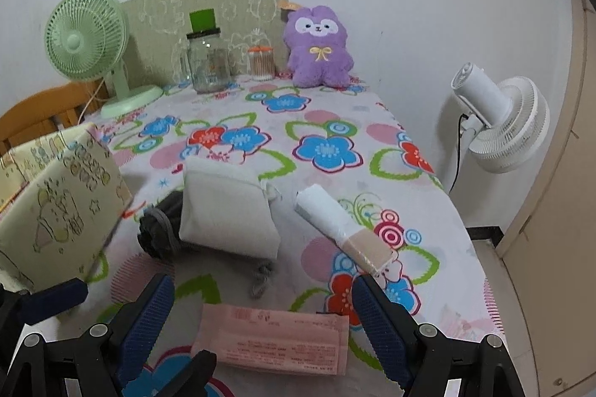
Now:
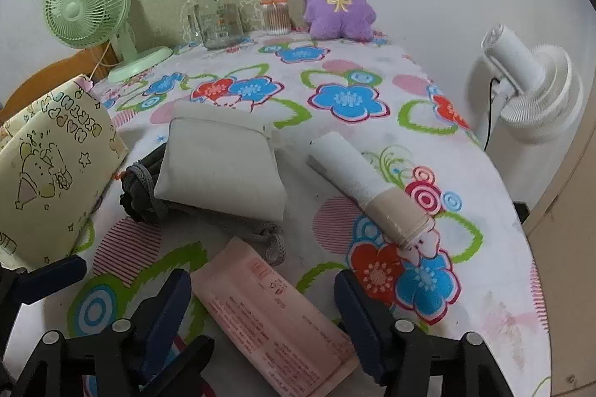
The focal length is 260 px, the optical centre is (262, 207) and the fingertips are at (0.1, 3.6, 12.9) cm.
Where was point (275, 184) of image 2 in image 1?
[271, 230]
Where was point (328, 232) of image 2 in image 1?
[313, 265]
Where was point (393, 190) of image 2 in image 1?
[364, 231]
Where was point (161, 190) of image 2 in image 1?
[186, 235]
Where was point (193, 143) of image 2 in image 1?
[208, 196]
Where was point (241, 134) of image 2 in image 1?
[244, 188]
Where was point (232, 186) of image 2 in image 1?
[241, 232]
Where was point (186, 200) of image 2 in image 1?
[205, 243]
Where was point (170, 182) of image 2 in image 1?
[194, 230]
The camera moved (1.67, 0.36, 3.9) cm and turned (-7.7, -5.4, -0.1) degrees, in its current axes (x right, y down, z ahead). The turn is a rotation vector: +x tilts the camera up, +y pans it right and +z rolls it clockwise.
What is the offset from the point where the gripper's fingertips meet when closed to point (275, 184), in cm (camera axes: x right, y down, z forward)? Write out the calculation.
In image 1: (271, 230)
Lens distortion: small
With the camera's turn undone = (271, 230) rotated by (7.7, 5.4, 0.1) degrees = (296, 195)
Disparity in x = 296 − 275 = 21 px
Pixels from centre = 296 − 262 = 34 px
Depth = (focal length × move right − pixels from centre × move ahead) / disparity = (260 × 1.67 − 34 × 3.9) / 21 = (434.2 − 132.6) / 21 = 301.6 / 21 = 14.4 cm
Right of the camera = (x − centre x) × depth / focal length = (275 − 262) × 14.4 / 260 = 0.7 cm
Down from the camera = (y − centre y) × depth / focal length = (184 − 207) × 14.4 / 260 = -1.3 cm
Offset = (right, down, depth) − fingertips = (0.7, -1.3, 14.4) − (0.1, 3.6, 12.9) = (0.6, -4.9, 1.5) cm
Between the fingers? no
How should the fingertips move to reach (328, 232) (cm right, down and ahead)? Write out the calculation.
In image 1: (313, 265)
Lens distortion: small
With the camera's turn undone = (313, 265) rotated by (7.7, 5.4, 0.1) degrees = (338, 230)
Disparity in x = 338 − 328 = 10 px
Pixels from centre = 338 − 262 = 76 px
Depth = (focal length × move right − pixels from centre × move ahead) / disparity = (260 × 1.67 − 76 × 3.9) / 10 = (434.2 − 296.4) / 10 = 137.8 / 10 = 13.8 cm
Right of the camera = (x − centre x) × depth / focal length = (328 − 262) × 13.8 / 260 = 3.5 cm
Down from the camera = (y − centre y) × depth / focal length = (232 − 207) × 13.8 / 260 = 1.3 cm
Offset = (right, down, depth) − fingertips = (3.5, 1.3, 13.8) − (0.1, 3.6, 12.9) = (3.4, -2.3, 0.9) cm
Between the fingers? no
